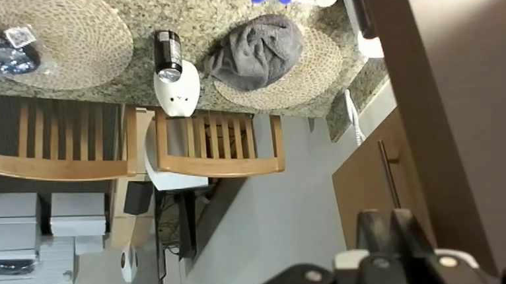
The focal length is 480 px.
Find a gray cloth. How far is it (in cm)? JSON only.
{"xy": [257, 55], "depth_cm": 124.7}
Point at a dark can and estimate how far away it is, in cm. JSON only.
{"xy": [166, 40], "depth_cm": 119.2}
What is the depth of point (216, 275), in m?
3.204
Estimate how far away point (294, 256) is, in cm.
206.7
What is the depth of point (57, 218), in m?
3.885
